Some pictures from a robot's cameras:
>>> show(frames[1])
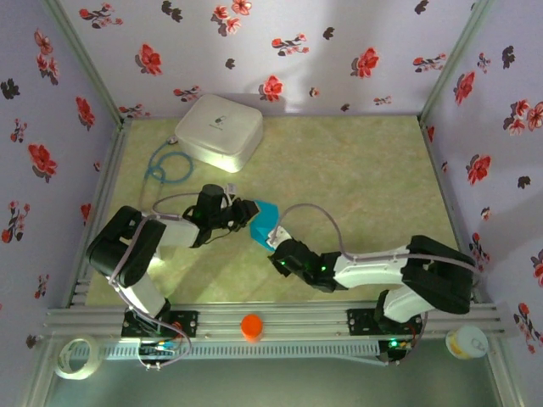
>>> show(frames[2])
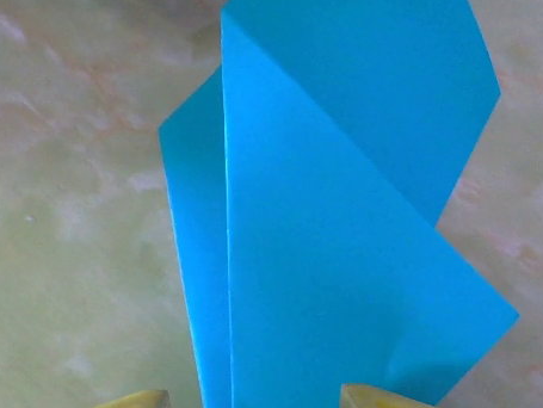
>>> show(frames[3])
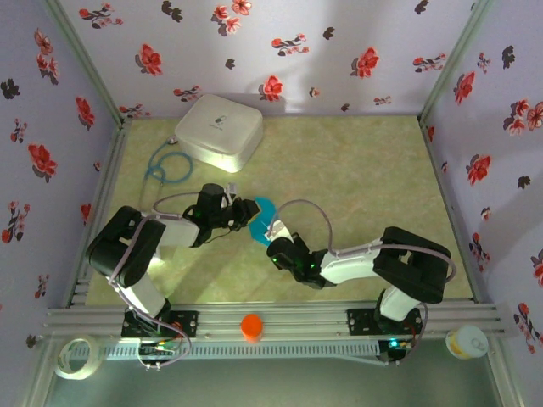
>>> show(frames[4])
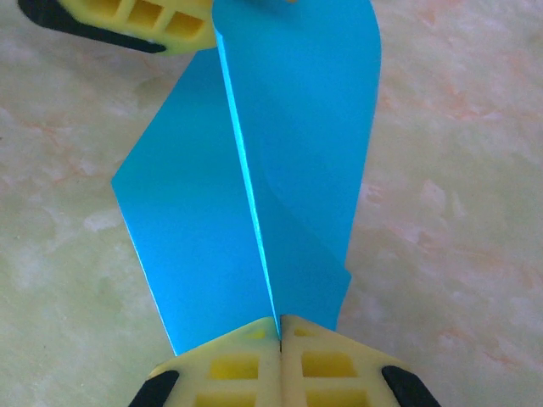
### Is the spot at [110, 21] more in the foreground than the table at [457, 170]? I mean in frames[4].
Yes

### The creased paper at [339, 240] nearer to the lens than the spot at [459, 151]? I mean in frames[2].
Yes

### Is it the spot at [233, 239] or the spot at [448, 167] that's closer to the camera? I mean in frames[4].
spot at [233, 239]

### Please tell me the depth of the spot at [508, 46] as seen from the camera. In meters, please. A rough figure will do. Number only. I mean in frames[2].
0.21

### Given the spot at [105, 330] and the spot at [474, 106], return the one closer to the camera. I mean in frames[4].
spot at [105, 330]

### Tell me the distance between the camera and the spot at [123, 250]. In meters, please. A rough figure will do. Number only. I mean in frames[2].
0.14

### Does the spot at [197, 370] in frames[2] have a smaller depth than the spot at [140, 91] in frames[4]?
Yes

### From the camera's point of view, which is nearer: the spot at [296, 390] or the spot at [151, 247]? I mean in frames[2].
spot at [296, 390]

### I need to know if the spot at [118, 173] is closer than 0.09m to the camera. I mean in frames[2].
No

